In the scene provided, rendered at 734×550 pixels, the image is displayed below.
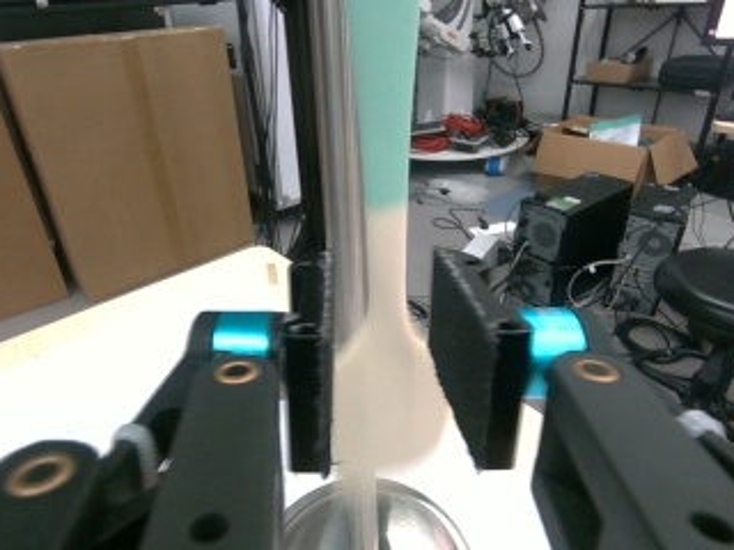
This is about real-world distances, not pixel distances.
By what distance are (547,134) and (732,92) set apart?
2.605 feet

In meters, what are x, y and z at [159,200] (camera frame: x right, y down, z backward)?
(-0.804, -0.289, -1.875)

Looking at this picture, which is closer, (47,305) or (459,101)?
(47,305)

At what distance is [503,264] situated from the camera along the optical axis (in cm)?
188.5

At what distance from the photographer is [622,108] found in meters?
2.942

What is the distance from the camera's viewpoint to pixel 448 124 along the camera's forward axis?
2973 mm

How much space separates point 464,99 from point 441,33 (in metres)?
0.554

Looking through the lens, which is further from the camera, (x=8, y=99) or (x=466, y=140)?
(x=466, y=140)

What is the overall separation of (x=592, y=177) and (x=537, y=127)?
145.1cm

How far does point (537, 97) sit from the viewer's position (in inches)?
129.09

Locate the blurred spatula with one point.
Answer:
(386,138)

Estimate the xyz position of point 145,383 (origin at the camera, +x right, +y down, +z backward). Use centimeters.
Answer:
(-22.5, 11.1, -49.1)

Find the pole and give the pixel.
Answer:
[333,173]

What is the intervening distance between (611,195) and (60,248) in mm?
1987

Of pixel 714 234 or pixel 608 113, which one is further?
pixel 608 113

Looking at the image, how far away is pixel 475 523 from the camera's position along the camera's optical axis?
1.175 ft

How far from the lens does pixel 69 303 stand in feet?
6.002

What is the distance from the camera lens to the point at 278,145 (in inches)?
73.85

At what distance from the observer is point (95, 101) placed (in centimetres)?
161.5
